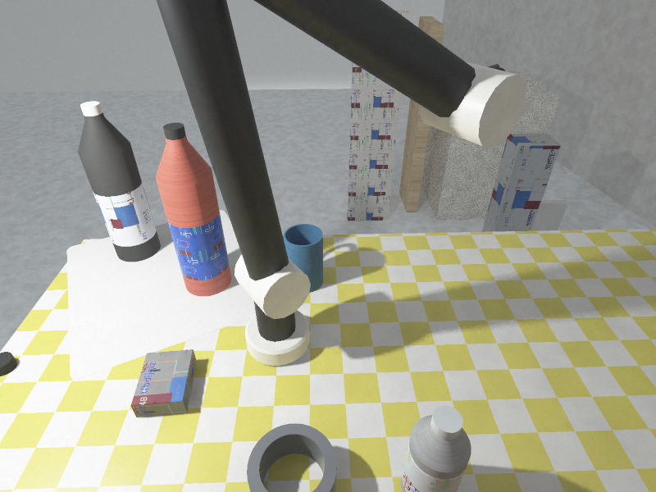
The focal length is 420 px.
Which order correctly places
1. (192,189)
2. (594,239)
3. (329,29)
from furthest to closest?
(594,239)
(192,189)
(329,29)

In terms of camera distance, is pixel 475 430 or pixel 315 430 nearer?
pixel 315 430

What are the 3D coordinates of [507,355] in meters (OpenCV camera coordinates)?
(0.290, 0.176, 0.674)

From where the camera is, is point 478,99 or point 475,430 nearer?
point 478,99

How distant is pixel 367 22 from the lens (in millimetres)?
383

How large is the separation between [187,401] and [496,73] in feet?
1.881

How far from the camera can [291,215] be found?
8.883 feet

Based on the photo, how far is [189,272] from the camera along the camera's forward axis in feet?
2.470

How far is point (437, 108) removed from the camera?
0.453m

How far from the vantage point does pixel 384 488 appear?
51.3cm

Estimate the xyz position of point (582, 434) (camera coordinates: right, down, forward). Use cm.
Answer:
(34.5, 25.5, 56.8)

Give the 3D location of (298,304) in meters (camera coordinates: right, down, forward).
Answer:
(-0.044, 0.086, 0.612)

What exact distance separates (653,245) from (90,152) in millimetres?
1147

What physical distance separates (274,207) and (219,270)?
0.952ft

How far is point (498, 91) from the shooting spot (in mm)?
427

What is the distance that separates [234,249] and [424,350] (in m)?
0.450

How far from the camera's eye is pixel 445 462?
0.426m

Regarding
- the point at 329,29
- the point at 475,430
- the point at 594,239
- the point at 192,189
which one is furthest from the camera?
the point at 594,239

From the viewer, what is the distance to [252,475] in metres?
0.479

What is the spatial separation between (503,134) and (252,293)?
377 mm

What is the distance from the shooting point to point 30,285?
216.7cm

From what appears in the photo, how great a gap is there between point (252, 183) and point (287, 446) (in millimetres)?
333

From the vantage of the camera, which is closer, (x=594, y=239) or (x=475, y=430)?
(x=475, y=430)
